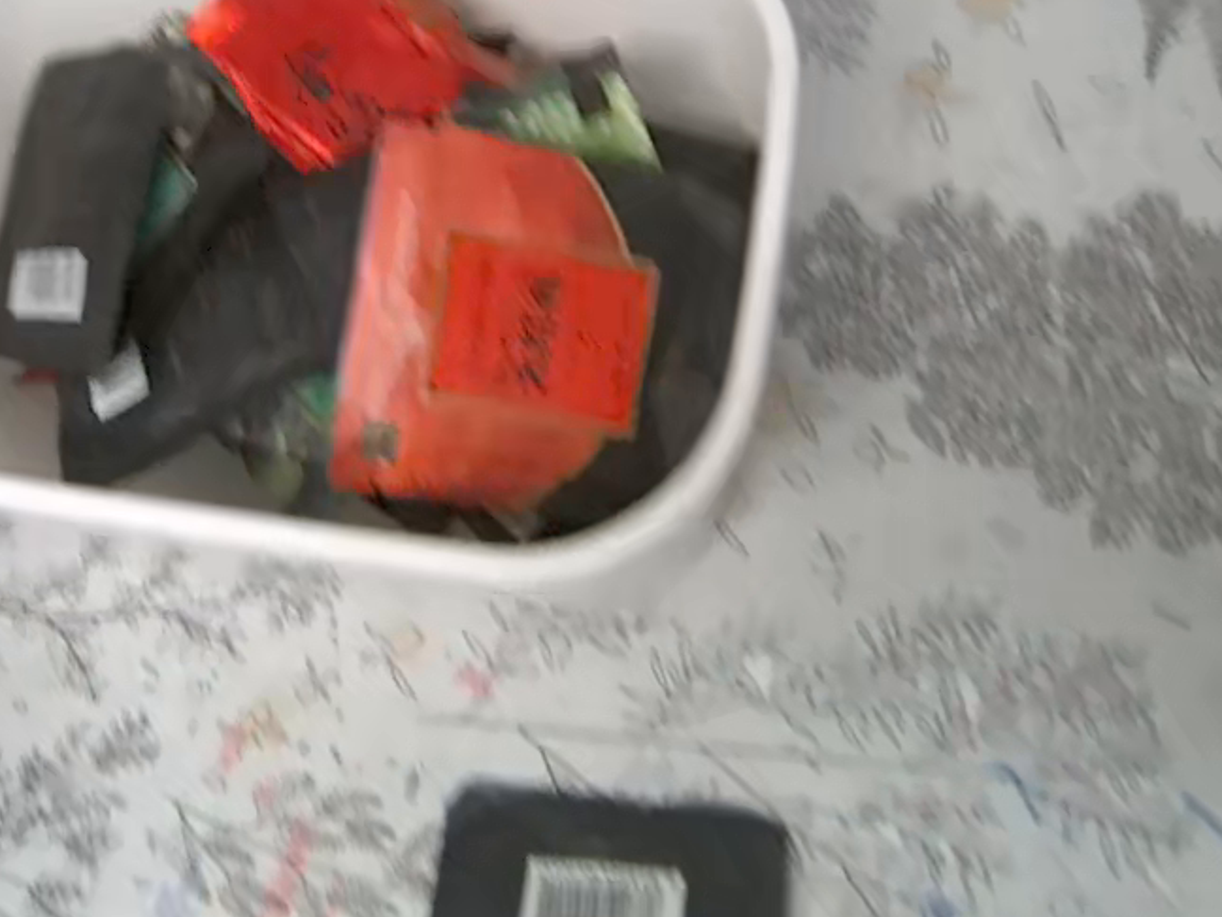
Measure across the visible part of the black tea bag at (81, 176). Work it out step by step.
Physical size: about 8.6 cm
Endpoints: (39, 368), (109, 51)
Apparent size = sqrt((109 - 39)^2 + (368 - 51)^2) = 325 px
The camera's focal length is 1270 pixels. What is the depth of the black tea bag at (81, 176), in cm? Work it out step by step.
Depth = focal length * physical size / apparent size = 1270 * 8.6 / 325 = 33.6 cm
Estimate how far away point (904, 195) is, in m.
0.34
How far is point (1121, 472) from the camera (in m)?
0.30
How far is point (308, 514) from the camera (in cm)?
30.7
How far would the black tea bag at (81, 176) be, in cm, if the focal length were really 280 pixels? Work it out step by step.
Depth = focal length * physical size / apparent size = 280 * 8.6 / 325 = 7.4 cm
